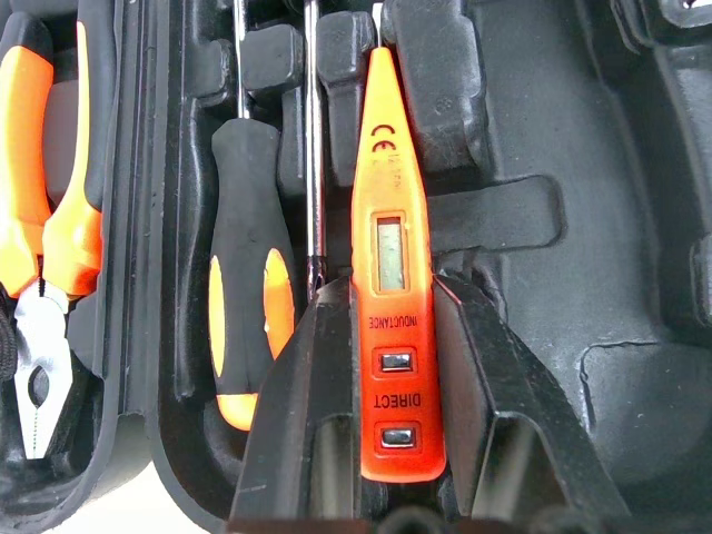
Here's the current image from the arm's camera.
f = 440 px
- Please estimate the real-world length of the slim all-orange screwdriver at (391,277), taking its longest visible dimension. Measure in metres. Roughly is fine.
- 0.10 metres
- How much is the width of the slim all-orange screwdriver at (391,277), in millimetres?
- 16 millimetres
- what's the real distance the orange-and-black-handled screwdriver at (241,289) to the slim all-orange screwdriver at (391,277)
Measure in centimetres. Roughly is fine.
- 3 centimetres
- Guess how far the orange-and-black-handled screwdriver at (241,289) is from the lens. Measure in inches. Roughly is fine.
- 4 inches
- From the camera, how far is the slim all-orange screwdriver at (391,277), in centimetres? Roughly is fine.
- 9 centimetres
